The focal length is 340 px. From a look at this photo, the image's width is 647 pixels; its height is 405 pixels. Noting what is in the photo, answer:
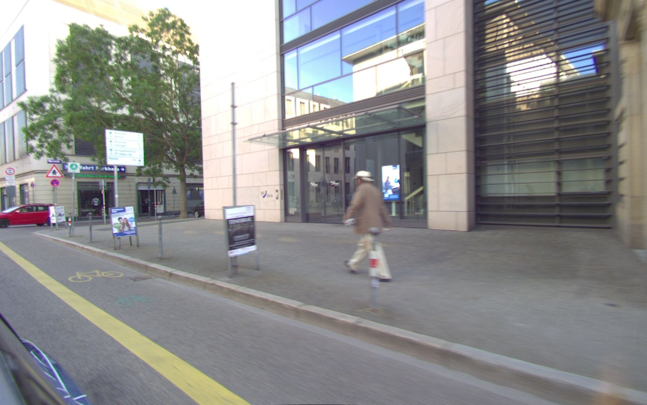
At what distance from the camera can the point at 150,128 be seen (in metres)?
26.0

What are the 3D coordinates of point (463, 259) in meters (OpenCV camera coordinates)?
(2.85, 1.11, 6.61)

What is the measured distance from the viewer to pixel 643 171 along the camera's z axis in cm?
650

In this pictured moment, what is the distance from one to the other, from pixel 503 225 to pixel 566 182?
1.97 metres

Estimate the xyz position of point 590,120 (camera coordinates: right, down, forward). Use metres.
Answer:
(7.14, -2.04, 8.82)

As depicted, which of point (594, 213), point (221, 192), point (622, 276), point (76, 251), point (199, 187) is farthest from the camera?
point (199, 187)

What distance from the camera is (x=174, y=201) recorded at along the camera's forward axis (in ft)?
120

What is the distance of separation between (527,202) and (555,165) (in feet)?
4.01

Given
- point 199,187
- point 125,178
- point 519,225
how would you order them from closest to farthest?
point 519,225
point 125,178
point 199,187

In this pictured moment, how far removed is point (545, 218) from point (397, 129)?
16.6 feet

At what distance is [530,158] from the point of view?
9.78 meters

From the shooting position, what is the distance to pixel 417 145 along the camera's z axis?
31.3 metres

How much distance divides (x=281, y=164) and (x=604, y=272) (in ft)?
40.3

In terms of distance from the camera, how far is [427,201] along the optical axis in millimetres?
29155

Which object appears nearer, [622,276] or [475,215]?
[622,276]

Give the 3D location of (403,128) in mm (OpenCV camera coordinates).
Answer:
(2841, -2381, 11238)

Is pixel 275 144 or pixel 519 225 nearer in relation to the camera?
pixel 519 225

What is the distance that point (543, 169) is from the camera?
9.69 metres

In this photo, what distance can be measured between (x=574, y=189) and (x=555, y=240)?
2.07 meters

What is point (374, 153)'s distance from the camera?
33209 millimetres

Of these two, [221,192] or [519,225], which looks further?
[221,192]

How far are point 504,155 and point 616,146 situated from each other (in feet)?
8.22

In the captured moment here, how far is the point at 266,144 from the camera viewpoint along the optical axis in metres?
16.0
